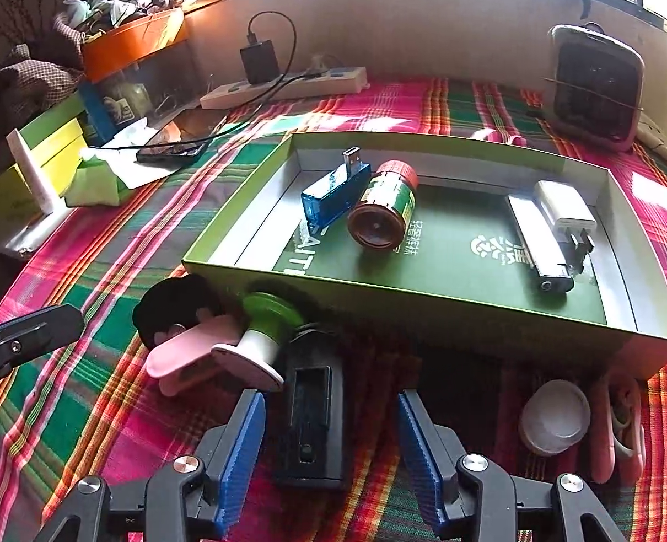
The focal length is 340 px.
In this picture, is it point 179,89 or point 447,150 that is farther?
point 179,89

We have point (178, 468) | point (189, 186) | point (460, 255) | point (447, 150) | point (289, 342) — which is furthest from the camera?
point (189, 186)

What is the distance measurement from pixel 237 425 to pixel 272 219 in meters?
0.161

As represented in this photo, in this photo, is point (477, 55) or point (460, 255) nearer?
point (460, 255)

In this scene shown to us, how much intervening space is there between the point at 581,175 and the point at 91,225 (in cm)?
44.5

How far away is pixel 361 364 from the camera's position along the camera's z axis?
0.144 meters

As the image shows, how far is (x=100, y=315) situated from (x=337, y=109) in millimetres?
328

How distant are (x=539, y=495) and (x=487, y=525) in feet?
0.067

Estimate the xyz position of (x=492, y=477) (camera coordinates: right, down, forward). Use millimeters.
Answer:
(39, 48, 64)

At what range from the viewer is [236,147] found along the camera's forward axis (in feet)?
1.070

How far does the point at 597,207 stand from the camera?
0.194 m

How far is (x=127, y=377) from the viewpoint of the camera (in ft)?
0.508

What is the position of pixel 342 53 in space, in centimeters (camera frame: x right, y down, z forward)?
(1.7, -37.2, 49.0)

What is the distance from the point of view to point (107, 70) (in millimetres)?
426

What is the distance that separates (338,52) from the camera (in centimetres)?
49.0

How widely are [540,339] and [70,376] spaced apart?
0.840 ft

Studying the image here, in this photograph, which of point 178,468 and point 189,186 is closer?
point 178,468

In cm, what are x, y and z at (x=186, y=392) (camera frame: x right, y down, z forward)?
(-7.1, 5.7, 14.5)

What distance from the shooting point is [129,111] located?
50.5 centimetres

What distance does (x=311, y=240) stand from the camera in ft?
0.669

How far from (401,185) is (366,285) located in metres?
0.084

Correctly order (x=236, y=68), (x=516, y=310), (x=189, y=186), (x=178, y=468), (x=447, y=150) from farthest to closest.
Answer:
(x=236, y=68) → (x=189, y=186) → (x=447, y=150) → (x=516, y=310) → (x=178, y=468)

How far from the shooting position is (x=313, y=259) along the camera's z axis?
0.627 feet
